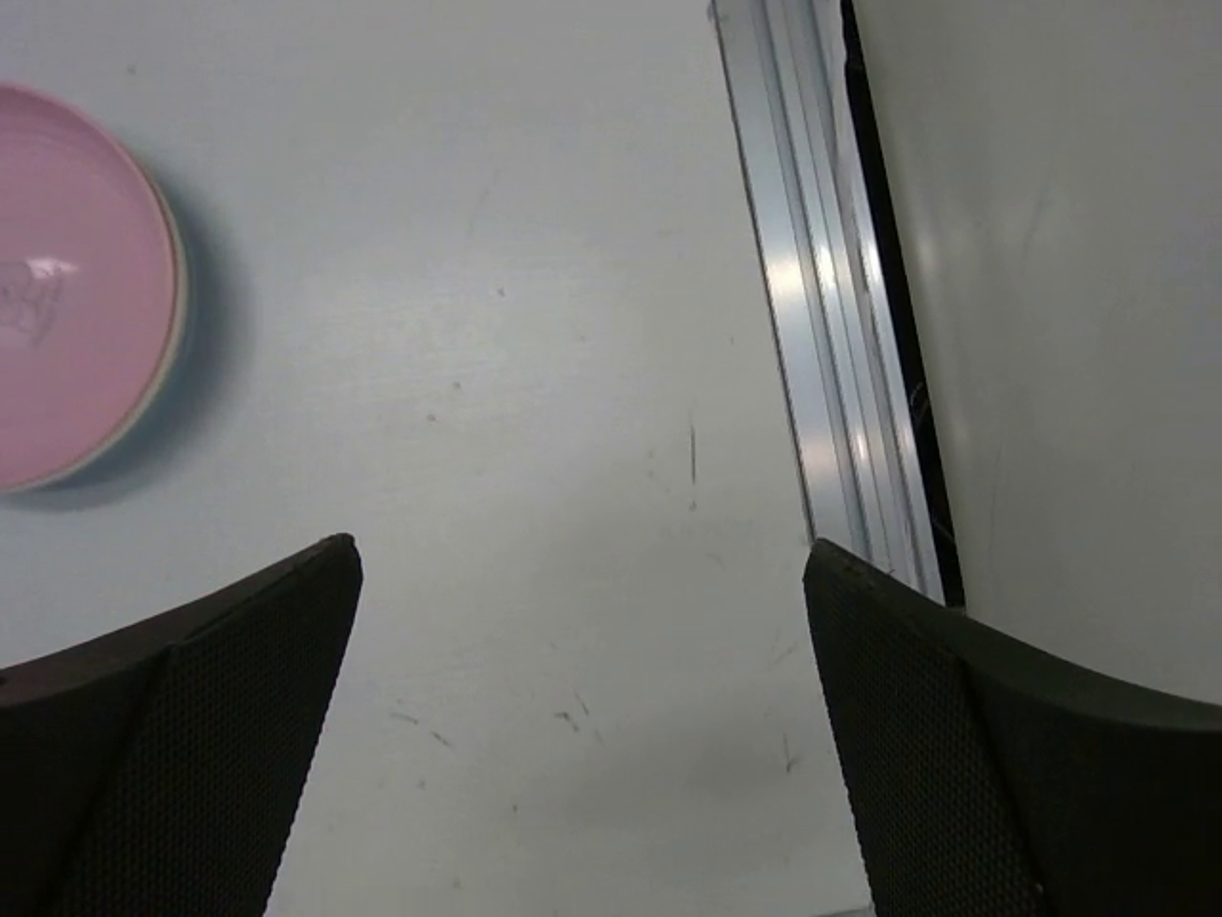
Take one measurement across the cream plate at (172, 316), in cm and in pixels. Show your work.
Actual span ≈ 17.0 cm
Edges: (93, 125), (93, 459)
Span in pixels = 459 − 125 = 334 px
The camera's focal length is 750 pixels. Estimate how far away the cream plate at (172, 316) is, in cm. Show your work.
Depth = focal length × actual span / span in pixels = 750 × 17.0 / 334 = 38.2 cm
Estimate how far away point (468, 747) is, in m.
0.401
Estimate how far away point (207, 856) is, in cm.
9.4
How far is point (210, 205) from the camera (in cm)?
40.9
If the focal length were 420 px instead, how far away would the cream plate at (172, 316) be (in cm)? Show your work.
Depth = focal length × actual span / span in pixels = 420 × 17.0 / 334 = 21.4 cm
